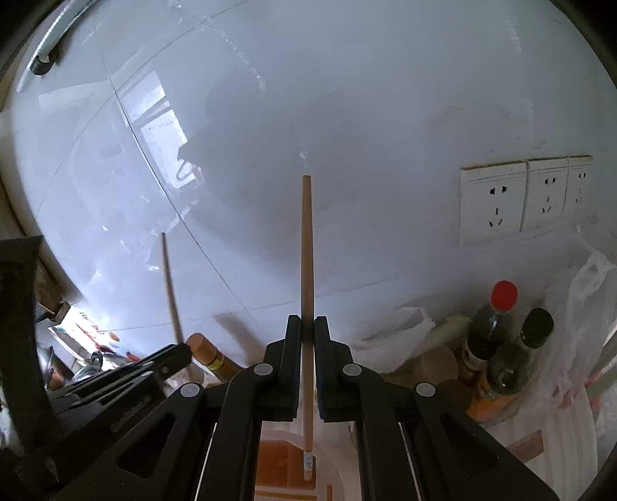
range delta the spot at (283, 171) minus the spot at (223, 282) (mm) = -82
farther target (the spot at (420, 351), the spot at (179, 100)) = spot at (420, 351)
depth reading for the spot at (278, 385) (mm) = 71
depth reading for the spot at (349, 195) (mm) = 191
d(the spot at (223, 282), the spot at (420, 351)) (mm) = 263
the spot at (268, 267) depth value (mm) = 244
